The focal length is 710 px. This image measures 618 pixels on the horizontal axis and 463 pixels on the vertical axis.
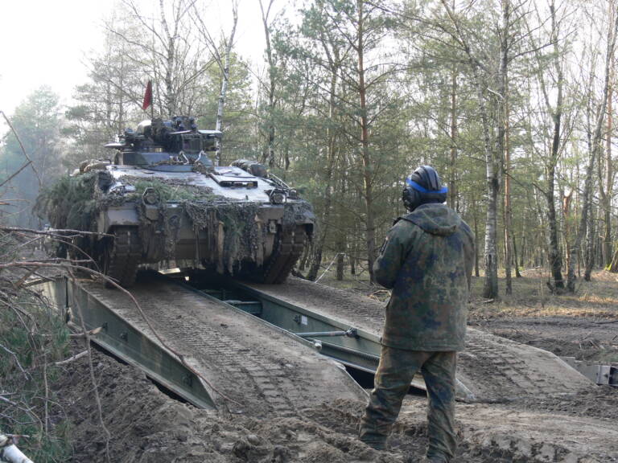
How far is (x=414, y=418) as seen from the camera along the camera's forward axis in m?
5.32

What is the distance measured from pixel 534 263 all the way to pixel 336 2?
1012 inches

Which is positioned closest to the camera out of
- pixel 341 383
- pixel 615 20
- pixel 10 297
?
pixel 10 297

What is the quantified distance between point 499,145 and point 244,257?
772cm

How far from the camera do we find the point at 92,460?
4.50 metres

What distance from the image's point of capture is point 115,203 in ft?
29.5

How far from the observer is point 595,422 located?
17.3 ft

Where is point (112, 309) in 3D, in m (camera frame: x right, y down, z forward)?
(-2.21, 0.88, 7.96)

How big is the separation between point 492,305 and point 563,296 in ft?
10.4

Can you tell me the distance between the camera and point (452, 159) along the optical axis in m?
22.5

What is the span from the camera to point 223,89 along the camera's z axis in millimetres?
18984

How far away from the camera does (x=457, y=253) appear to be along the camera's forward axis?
4492mm

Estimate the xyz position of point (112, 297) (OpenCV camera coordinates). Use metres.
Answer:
(-2.44, 0.82, 8.78)

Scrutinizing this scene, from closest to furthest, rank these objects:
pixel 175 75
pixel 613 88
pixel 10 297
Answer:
pixel 10 297 → pixel 613 88 → pixel 175 75

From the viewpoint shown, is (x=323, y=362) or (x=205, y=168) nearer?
(x=323, y=362)

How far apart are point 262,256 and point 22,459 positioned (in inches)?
272

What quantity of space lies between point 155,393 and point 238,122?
22297mm

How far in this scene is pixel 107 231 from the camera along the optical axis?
9039 millimetres

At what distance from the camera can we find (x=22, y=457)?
290cm

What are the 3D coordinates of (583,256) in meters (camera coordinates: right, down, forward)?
(13.60, 1.25, 35.03)

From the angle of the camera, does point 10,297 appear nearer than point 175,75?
Yes

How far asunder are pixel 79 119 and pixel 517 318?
27.5 m
